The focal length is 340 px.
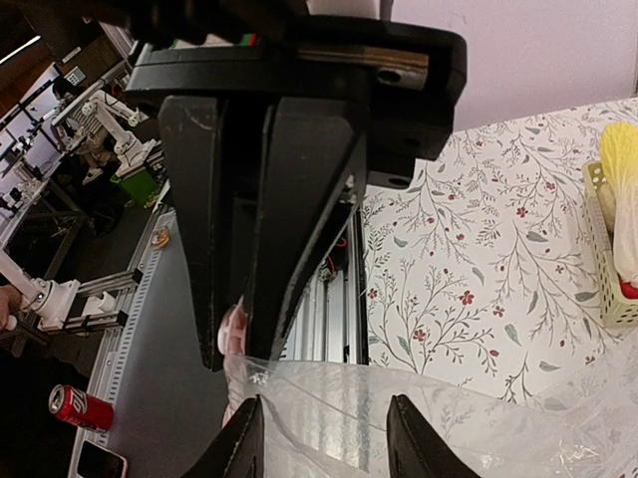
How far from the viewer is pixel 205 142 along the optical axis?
78mm

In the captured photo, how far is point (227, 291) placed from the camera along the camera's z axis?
92 mm

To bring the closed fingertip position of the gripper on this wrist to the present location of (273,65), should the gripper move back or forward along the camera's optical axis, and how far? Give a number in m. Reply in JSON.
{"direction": "back", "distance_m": 0.018}

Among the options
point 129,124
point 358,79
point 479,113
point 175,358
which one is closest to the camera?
point 358,79

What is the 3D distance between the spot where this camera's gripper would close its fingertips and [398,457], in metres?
0.03

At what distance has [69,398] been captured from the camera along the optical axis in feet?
1.34

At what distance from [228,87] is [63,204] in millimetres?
3770

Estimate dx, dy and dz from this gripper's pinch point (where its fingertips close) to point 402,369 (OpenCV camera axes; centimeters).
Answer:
(9.6, 10.5, 28.1)

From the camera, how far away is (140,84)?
0.259ft

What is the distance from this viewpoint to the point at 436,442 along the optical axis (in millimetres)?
65

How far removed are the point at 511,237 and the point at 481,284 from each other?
0.09 m

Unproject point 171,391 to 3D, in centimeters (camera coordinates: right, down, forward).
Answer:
(-24.1, 25.1, 47.8)

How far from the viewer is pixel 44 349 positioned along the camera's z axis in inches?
85.08

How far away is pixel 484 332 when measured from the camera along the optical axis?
1.189 ft

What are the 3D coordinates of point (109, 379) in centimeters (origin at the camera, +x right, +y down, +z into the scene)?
(-42.2, 28.5, 54.9)

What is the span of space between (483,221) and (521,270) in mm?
99

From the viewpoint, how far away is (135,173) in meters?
1.17

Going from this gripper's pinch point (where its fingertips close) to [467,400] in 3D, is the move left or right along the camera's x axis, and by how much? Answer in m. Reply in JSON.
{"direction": "right", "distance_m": 0.160}

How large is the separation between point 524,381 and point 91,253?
3.38 m

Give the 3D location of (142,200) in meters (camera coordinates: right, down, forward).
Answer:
(-1.621, -0.335, 2.794)

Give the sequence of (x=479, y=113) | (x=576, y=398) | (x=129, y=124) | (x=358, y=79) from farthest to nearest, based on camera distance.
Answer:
(x=129, y=124) → (x=479, y=113) → (x=576, y=398) → (x=358, y=79)

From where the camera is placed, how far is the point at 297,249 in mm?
79

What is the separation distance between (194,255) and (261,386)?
1.67 inches

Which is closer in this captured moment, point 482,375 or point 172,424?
point 482,375

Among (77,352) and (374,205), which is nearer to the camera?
(374,205)
